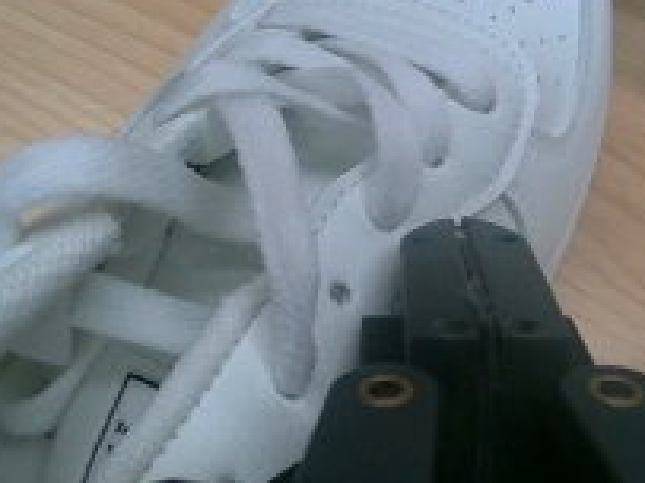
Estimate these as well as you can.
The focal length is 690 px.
Is it the surface at [376, 300] or the surface at [30, 77] that's farther from the camera?
Answer:
surface at [30, 77]
In this picture, how far from the camera is the surface at [576, 433]? Report lengths in cm. Just the number.
Answer:
6.5
Which would the camera see as farther away: the surface at [300, 328] or the surface at [366, 30]?
Answer:
surface at [366, 30]
